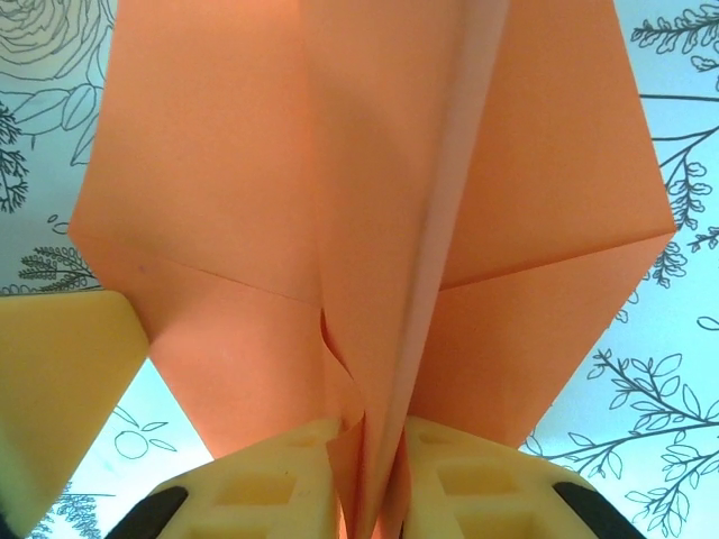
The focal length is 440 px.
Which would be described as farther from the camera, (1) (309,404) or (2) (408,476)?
(1) (309,404)

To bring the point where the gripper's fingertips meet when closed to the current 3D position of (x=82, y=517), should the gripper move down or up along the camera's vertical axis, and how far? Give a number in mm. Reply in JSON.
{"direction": "down", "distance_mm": 29}

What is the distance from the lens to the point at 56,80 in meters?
0.090

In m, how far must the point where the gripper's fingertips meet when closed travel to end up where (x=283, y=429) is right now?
0.019

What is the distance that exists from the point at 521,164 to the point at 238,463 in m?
0.072

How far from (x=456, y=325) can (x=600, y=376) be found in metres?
0.034

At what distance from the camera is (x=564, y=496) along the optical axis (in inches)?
2.32

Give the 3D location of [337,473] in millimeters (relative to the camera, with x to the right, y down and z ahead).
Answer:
(-4, 35, 76)

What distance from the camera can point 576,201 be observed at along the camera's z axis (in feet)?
0.269

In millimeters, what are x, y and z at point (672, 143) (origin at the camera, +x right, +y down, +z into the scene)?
(58, -24, 82)

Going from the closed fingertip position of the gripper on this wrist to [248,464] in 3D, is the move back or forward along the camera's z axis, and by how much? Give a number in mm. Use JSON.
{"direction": "back", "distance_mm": 23}

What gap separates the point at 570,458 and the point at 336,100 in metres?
0.090

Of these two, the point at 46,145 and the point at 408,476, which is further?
the point at 46,145

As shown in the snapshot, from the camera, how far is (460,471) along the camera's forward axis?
2.77 inches

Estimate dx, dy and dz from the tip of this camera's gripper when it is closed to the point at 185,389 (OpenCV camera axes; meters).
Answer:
(-0.041, -0.008, 0.006)

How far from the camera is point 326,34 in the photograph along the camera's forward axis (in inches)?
2.95

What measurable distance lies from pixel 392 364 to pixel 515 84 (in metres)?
0.055

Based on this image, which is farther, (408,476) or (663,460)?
(663,460)

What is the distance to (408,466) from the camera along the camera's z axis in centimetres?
6.9

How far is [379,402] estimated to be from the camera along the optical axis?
0.259 ft

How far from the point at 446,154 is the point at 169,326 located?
0.067m

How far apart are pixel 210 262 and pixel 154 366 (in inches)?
1.18

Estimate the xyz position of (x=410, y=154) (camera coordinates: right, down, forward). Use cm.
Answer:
(0.8, -2.0, 7.5)

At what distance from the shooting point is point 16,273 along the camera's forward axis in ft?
0.329

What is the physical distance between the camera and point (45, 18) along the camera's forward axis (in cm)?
8.8
